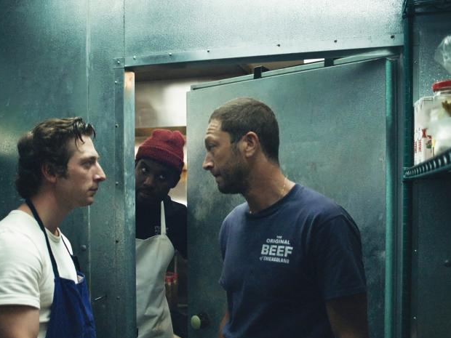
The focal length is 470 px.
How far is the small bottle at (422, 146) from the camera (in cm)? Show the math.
Endpoints: (422, 128), (422, 162)
Physical span ≈ 10.5 cm
Apparent span = 162 - 128 = 34 px
Distance = focal length · physical span / apparent span = 470 · 10.5 / 34 = 145.1 cm
